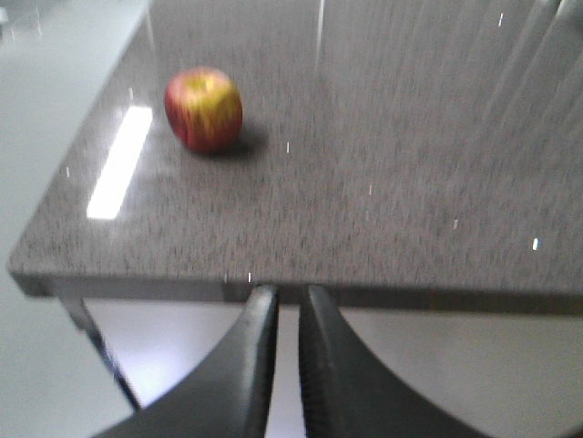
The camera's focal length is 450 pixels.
**How far is it from the surface at x=515, y=175 over to the surface at x=239, y=339? Use mm.**
441 mm

**How far is it from the surface at x=329, y=110 over to the surface at x=310, y=411? Use mm.**
463 mm

**How far is it from the surface at x=56, y=194 over to the surface at x=35, y=220? Use mm.**
30 mm

